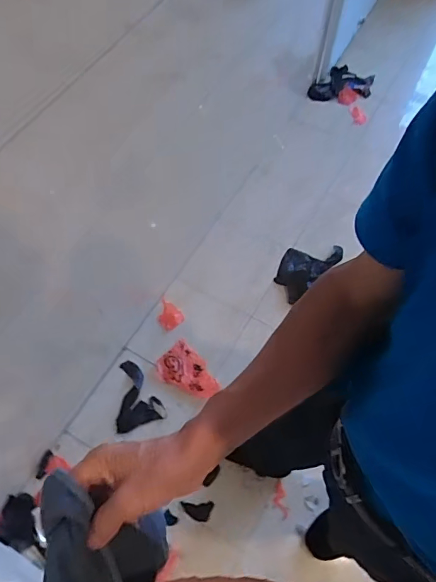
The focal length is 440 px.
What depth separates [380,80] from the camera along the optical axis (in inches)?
64.84

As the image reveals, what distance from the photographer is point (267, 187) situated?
5.339 feet

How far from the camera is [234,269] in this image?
59.99 inches

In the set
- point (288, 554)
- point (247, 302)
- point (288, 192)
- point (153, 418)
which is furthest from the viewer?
point (288, 192)

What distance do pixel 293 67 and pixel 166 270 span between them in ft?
3.05

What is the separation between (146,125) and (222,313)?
68.7cm

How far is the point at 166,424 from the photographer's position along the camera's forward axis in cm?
132.1

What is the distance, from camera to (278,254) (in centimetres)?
152.5

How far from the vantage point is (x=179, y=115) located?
60.37 inches

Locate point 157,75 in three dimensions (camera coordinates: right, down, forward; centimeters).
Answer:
(-18.8, -67.5, 136.3)

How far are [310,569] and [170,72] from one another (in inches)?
58.01

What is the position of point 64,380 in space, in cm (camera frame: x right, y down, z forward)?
(-44.1, 25.6, 126.0)

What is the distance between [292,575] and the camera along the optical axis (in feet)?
3.62

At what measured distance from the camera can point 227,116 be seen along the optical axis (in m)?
1.64

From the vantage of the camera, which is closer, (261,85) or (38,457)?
(38,457)

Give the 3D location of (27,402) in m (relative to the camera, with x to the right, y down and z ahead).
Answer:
(-0.515, 0.302, 1.184)

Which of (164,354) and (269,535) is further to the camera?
(164,354)

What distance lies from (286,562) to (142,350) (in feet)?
2.33

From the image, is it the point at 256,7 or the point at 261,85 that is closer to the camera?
the point at 256,7

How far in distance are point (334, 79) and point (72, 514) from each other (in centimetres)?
179.0

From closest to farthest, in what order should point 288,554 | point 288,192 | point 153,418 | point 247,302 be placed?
point 288,554 < point 153,418 < point 247,302 < point 288,192

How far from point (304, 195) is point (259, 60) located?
511mm

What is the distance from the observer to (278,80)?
166.8 cm
